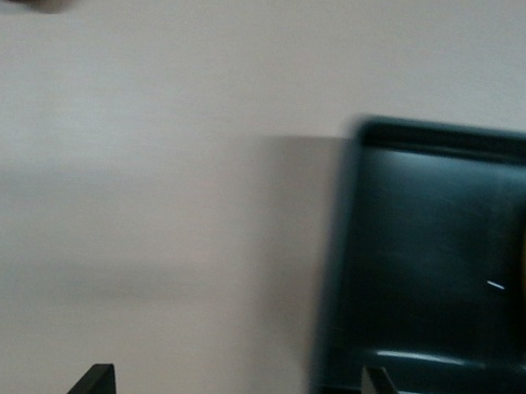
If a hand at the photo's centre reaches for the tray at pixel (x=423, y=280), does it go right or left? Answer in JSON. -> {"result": "right"}
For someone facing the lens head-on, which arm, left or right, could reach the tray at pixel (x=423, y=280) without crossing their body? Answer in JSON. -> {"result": "left"}
